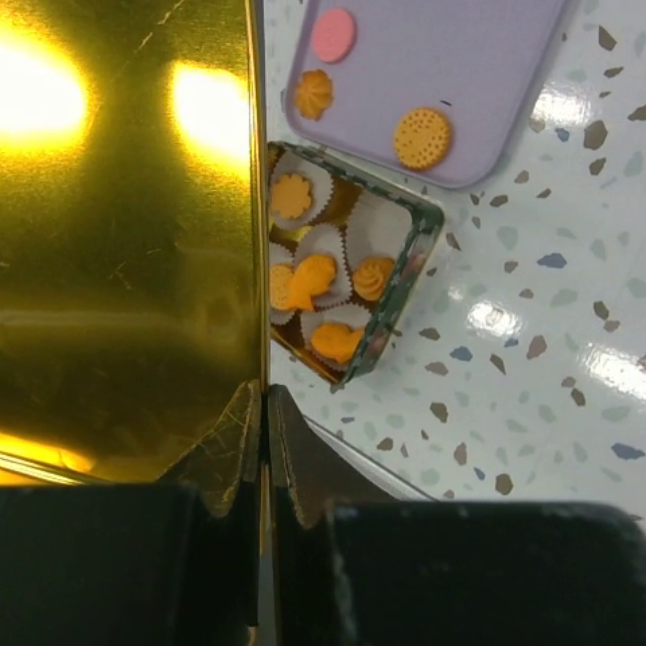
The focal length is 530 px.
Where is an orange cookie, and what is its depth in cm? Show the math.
Location: (423, 135)
Opposite edges: (423, 108), (423, 170)
Size in pixels = 170 - 108 = 62 px
Physical size: about 4.8 cm
Distance = focal length * physical size / size in pixels = 530 * 4.8 / 62 = 41.0 cm
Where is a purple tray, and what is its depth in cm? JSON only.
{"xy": [470, 54], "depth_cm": 40.0}
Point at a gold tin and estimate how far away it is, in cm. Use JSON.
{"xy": [49, 175], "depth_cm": 15.8}
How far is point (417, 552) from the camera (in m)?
0.031
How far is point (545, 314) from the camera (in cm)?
39.7
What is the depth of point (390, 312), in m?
0.457
